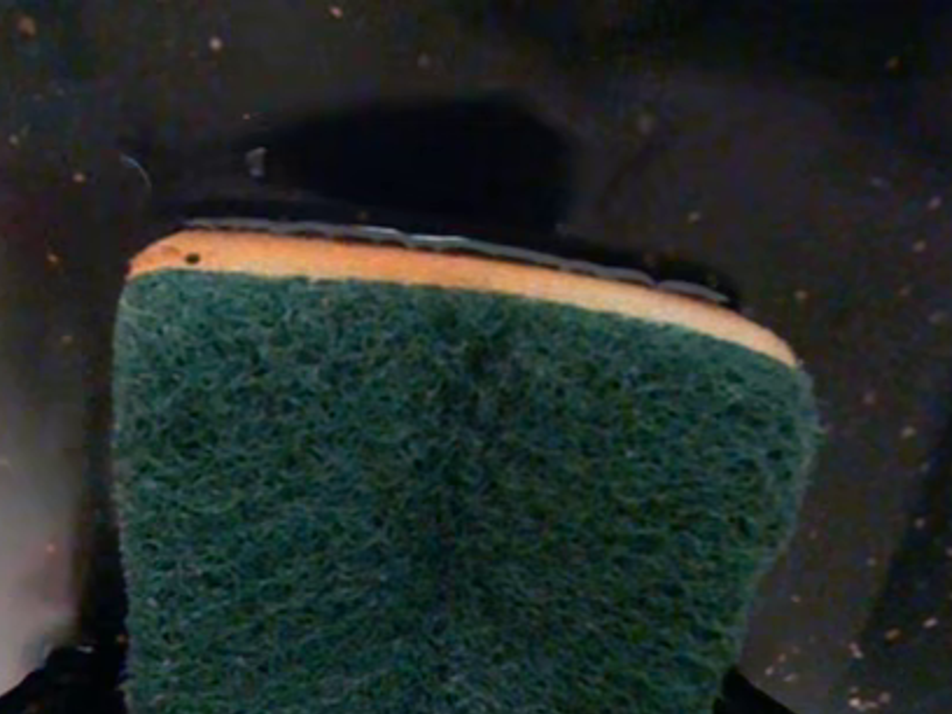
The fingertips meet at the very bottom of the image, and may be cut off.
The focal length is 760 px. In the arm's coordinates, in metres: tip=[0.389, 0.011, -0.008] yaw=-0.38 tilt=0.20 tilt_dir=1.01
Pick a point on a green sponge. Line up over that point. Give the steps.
Green sponge: pixel (449, 561)
Going straight down, the gripper lands at: (379, 690)
Gap right in the image ~ 0.007 m
Gap up in the image ~ 0.024 m
Image right, in the arm's axes = (cos(yaw), sin(yaw)) = (cos(-0.38), sin(-0.38)) = (0.929, -0.371)
Image up, in the arm's axes = (-sin(yaw), cos(yaw)) = (0.371, 0.929)
Move = gap right * image right + gap up * image up = 0.007 * (0.929, -0.371) + 0.024 * (0.371, 0.929) = (0.015, 0.020) m
Target = tip + move = (0.389, 0.011) + (0.015, 0.020) = (0.404, 0.031) m
Distance to move = sqrt(0.015**2 + 0.020**2) = 0.025 m
Lined up already (within 0.02 m)? 0.025 >= 0.02, so no
